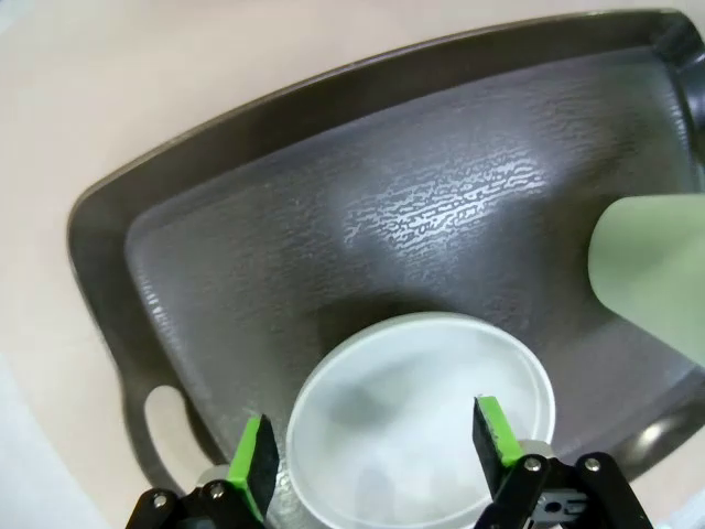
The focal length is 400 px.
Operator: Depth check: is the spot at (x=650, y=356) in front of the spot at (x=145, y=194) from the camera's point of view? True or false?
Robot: false
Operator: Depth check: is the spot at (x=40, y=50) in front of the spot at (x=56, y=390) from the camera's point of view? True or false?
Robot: true
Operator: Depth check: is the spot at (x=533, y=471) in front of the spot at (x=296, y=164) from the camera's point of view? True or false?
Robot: true
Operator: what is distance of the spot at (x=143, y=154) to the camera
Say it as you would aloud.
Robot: sixteen centimetres
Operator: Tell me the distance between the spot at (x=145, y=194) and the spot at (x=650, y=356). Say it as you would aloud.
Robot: thirty-two centimetres
